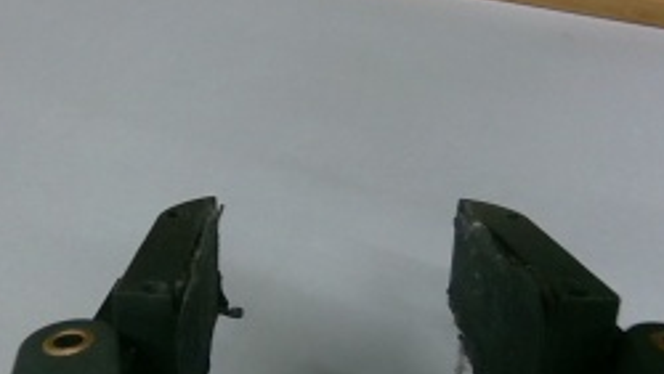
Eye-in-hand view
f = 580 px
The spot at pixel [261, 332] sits 13.6 centimetres from the camera.
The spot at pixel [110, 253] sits 15.2 centimetres from the camera.
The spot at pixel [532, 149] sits 16.9 centimetres from the camera.
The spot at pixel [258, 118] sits 18.3 centimetres from the camera.
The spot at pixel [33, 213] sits 16.2 centimetres from the camera.
